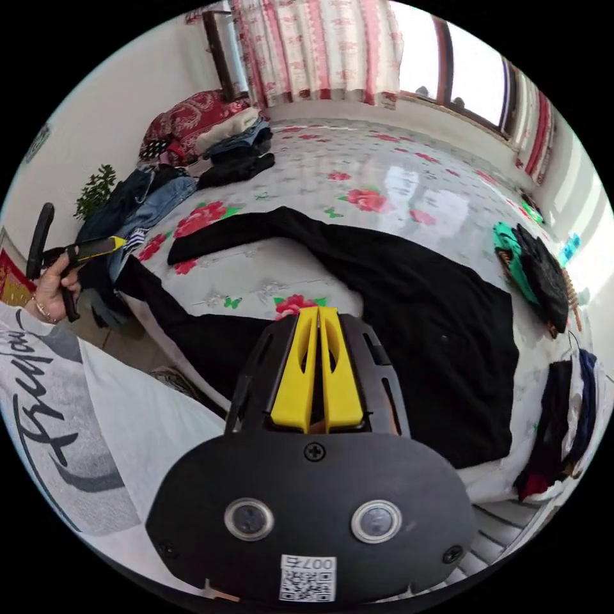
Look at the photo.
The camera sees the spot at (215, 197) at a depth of 53.1 centimeters.
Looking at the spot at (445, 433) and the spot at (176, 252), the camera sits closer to the spot at (445, 433).
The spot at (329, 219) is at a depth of 40.5 centimeters.
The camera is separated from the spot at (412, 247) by 34.6 centimeters.
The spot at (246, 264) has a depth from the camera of 36.1 centimeters.
